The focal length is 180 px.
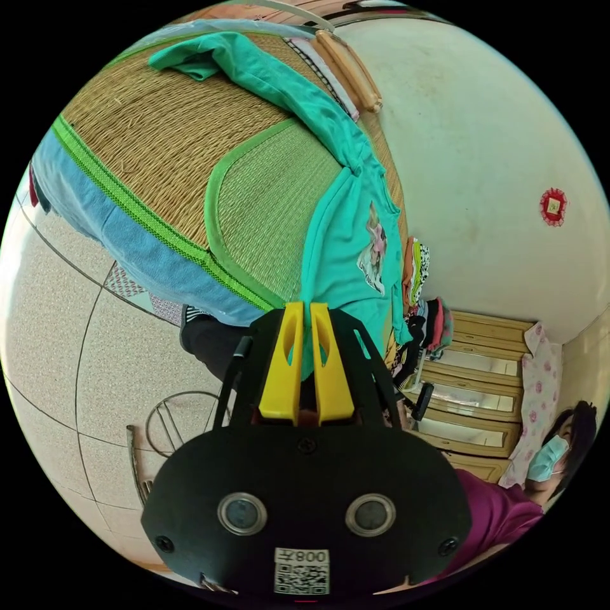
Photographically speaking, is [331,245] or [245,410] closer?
[245,410]

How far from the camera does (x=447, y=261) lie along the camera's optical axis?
116.9 centimetres

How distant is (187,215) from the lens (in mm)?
133

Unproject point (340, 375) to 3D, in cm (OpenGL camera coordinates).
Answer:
(1.5, -2.9, -7.5)

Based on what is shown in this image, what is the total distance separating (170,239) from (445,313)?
1.84 m

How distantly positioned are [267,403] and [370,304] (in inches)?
21.18

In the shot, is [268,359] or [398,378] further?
[398,378]

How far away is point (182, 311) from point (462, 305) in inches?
96.02

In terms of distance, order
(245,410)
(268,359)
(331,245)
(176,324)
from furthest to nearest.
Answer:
(176,324)
(331,245)
(268,359)
(245,410)

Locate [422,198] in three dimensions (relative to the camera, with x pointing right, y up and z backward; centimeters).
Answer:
(70.6, 68.3, -83.1)

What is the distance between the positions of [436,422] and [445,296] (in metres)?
1.34

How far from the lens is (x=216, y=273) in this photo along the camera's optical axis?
0.17 m

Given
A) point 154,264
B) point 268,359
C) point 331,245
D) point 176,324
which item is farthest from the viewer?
point 176,324

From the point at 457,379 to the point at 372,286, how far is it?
180.5 cm

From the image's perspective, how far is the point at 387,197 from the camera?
602 millimetres

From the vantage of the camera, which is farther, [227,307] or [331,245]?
[331,245]

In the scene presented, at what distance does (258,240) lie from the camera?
7.97 inches

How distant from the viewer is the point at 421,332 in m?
1.00

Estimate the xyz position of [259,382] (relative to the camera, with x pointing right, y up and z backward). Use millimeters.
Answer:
(-20, -31, -71)

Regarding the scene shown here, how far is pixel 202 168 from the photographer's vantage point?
0.431 ft

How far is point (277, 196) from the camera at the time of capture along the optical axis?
214 mm

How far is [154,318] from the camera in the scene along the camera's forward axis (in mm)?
522

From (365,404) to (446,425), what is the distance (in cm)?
218.0
